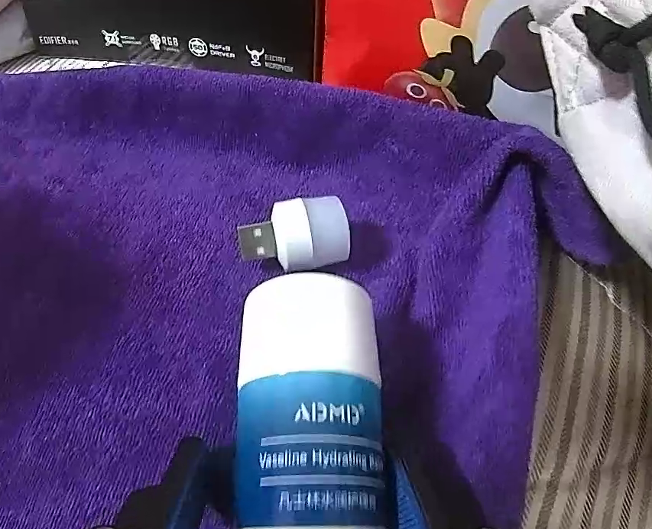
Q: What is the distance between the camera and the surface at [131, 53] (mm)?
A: 239mm
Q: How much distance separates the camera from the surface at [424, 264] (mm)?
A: 150mm
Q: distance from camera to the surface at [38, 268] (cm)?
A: 15.3cm
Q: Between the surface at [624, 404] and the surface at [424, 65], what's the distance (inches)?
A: 5.7in
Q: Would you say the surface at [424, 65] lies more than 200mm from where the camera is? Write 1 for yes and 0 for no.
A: 0
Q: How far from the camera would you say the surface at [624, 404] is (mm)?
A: 137mm
